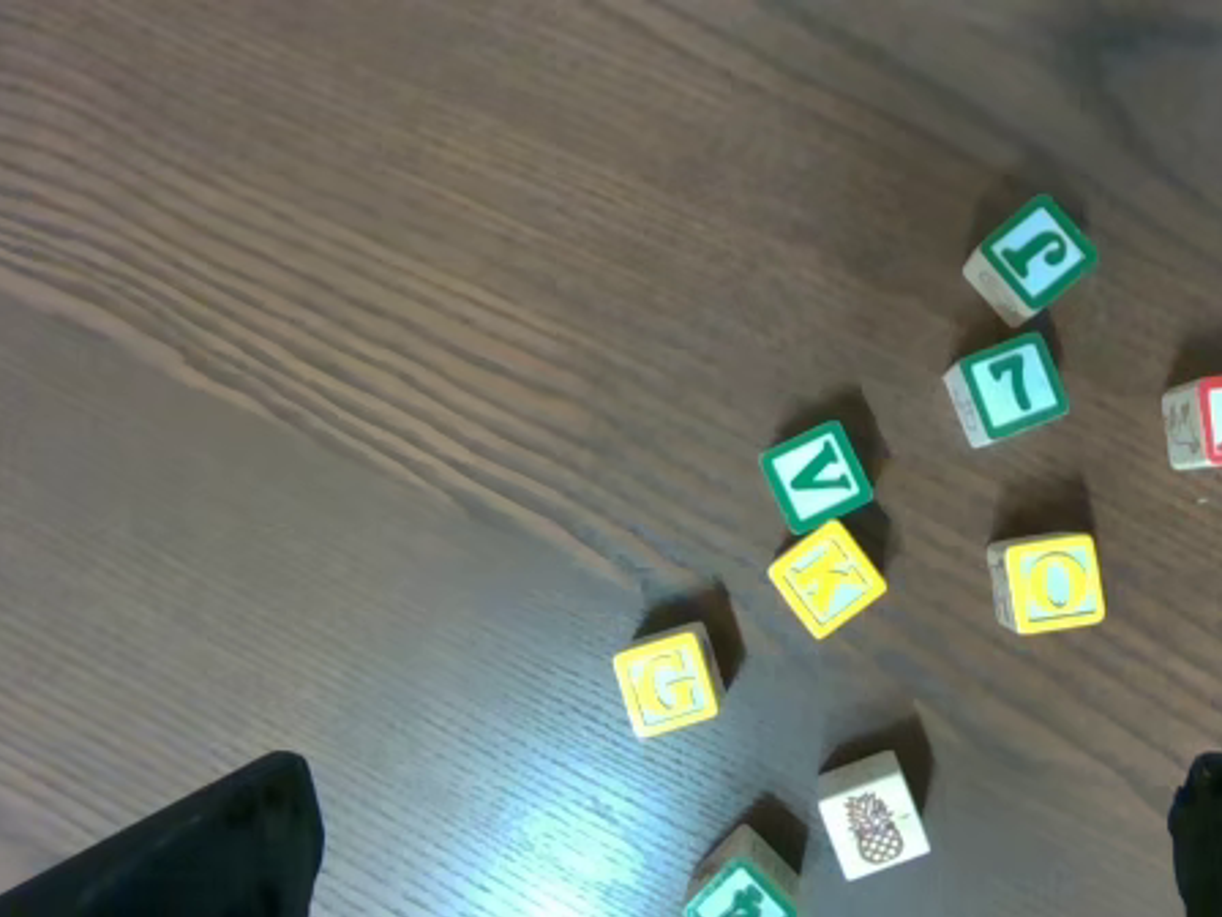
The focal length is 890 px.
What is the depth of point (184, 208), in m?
0.350
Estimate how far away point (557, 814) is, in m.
0.334
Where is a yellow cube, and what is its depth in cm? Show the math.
Location: (830, 585)
Endpoints: (800, 544), (854, 616)
Size in pixels = √((854 - 800)² + (616 - 544)²) = 90 px
Real size ≈ 3.0 cm
Distance = focal length · real size / size in pixels = 890 · 3.0 / 90 = 29.7 cm
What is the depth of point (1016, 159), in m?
0.329
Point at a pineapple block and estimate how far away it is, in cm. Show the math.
Location: (868, 806)
Endpoints: (826, 831), (911, 800)
Size in pixels = √((911 - 826)² + (831 - 800)²) = 90 px
Real size ≈ 3.0 cm
Distance = focal length · real size / size in pixels = 890 · 3.0 / 90 = 29.7 cm
